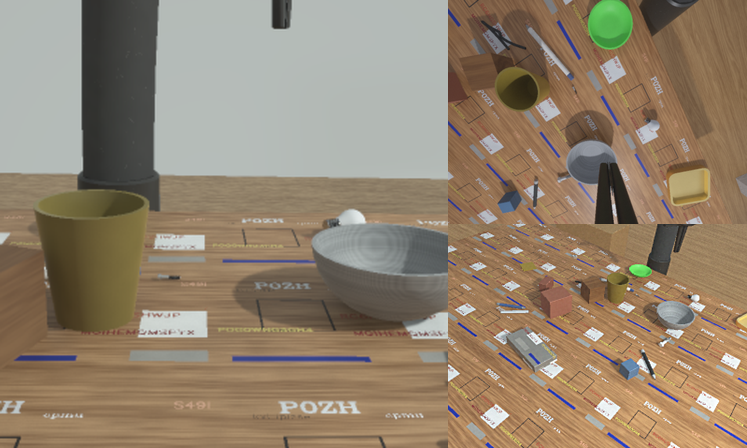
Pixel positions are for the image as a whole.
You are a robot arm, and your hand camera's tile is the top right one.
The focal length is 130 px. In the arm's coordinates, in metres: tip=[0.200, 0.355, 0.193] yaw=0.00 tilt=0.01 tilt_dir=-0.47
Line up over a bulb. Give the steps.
Bulb: at (652, 123)
Spot straight below the gripper: (601, 114)
Error right in the picture ≈ 0.112 m
Error up in the picture ≈ -0.017 m
Picture right, in the arm's axes = (cos(yaw), sin(yaw)) = (cos(0.00), sin(0.00)) = (1.000, 0.000)
Picture up, in the arm's axes = (-sin(yaw), cos(yaw)) = (0.000, 1.000)
Move = error right * picture right + error up * picture up = 0.112 * (1.000, 0.000) + (-0.017) * (0.000, 1.000) = (0.112, -0.017) m
Target = tip + move = (0.200, 0.355) + (0.112, -0.017) = (0.312, 0.338) m
Length of the move = sqrt(0.112^2 + (-0.017)^2) = 0.113 m
Lined up before moving (within 0.02 m)? 0.113 >= 0.02, so no
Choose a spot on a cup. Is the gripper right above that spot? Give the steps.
Cup: at (520, 89)
Spot straight below the gripper: (601, 114)
Error right in the picture ≈ -0.165 m
Error up in the picture ≈ 0.062 m
Picture right, in the arm's axes = (cos(yaw), sin(yaw)) = (cos(0.00), sin(0.00)) = (1.000, 0.000)
Picture up, in the arm's axes = (-sin(yaw), cos(yaw)) = (0.000, 1.000)
Move = error right * picture right + error up * picture up = -0.165 * (1.000, 0.000) + 0.062 * (0.000, 1.000) = (-0.165, 0.062) m
Target = tip + move = (0.200, 0.355) + (-0.165, 0.062) = (0.035, 0.417) m
Length of the move = sqrt((-0.165)^2 + 0.062^2) = 0.176 m
Lined up (within 0.02 m)? 0.176 >= 0.02, so no
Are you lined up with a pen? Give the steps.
Pen: at (549, 52)
Spot straight below the gripper: (601, 114)
Error right in the picture ≈ -0.105 m
Error up in the picture ≈ 0.132 m
Picture right, in the arm's axes = (cos(yaw), sin(yaw)) = (cos(0.00), sin(0.00)) = (1.000, 0.000)
Picture up, in the arm's axes = (-sin(yaw), cos(yaw)) = (0.000, 1.000)
Move = error right * picture right + error up * picture up = -0.105 * (1.000, 0.000) + 0.132 * (0.000, 1.000) = (-0.105, 0.132) m
Target = tip + move = (0.200, 0.355) + (-0.105, 0.132) = (0.095, 0.487) m
Length of the move = sqrt((-0.105)^2 + 0.132^2) = 0.169 m
Lined up (within 0.02 m)? 0.169 >= 0.02, so no
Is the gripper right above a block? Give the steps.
Block: at (484, 69)
Spot straight below the gripper: (601, 114)
Error right in the picture ≈ -0.204 m
Error up in the picture ≈ 0.097 m
Picture right, in the arm's axes = (cos(yaw), sin(yaw)) = (cos(0.00), sin(0.00)) = (1.000, 0.000)
Picture up, in the arm's axes = (-sin(yaw), cos(yaw)) = (0.000, 1.000)
Move = error right * picture right + error up * picture up = -0.204 * (1.000, 0.000) + 0.097 * (0.000, 1.000) = (-0.204, 0.097) m
Target = tip + move = (0.200, 0.355) + (-0.204, 0.097) = (-0.004, 0.452) m
Length of the move = sqrt((-0.204)^2 + 0.097^2) = 0.226 m
Lined up (within 0.02 m)? 0.226 >= 0.02, so no
